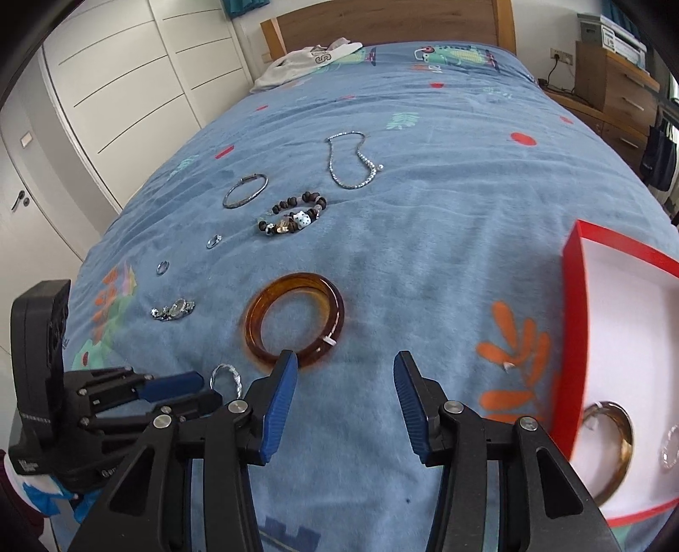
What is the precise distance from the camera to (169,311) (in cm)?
23.2

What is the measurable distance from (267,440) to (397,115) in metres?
0.489

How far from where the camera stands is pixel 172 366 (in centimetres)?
19.4

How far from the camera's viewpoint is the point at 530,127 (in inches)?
12.36

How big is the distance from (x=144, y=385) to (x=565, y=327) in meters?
0.306

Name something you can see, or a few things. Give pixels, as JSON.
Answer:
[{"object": "translucent amber resin bangle", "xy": [295, 321]}, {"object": "gold bangle", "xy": [611, 450]}]

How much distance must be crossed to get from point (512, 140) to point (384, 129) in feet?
0.655

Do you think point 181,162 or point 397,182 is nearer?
point 397,182

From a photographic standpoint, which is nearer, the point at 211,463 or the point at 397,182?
the point at 211,463

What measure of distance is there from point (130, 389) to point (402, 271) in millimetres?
226

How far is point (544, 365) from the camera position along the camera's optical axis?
12.5cm

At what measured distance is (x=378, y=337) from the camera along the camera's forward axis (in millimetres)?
162

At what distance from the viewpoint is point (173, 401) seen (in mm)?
137

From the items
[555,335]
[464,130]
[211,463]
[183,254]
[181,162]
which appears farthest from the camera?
[181,162]

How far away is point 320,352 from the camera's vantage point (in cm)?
16.5

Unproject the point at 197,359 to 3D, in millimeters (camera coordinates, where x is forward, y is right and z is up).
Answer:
(190, -124, -59)

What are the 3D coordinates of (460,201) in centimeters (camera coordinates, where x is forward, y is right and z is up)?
(21.9, 10.8, 8.2)

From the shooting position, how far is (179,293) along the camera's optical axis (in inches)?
9.49
